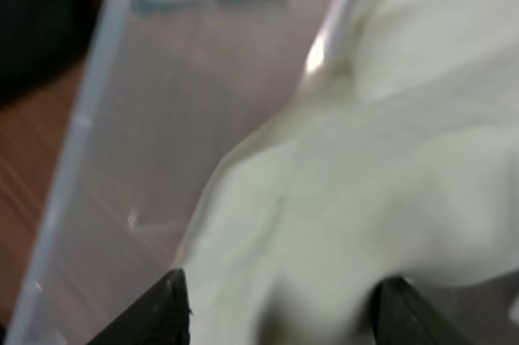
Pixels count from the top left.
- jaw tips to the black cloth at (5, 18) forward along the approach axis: 29.3 cm
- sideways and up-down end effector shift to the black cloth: 24.5 cm left, 1.3 cm up
